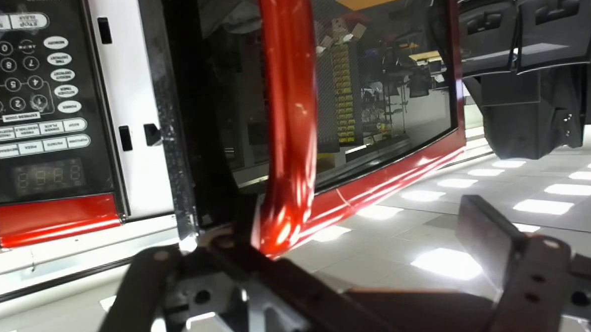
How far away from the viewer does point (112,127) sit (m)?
0.379 m
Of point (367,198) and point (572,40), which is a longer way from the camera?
point (572,40)
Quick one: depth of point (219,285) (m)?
0.115 m
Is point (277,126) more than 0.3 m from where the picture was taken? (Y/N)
N
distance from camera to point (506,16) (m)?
2.333 m
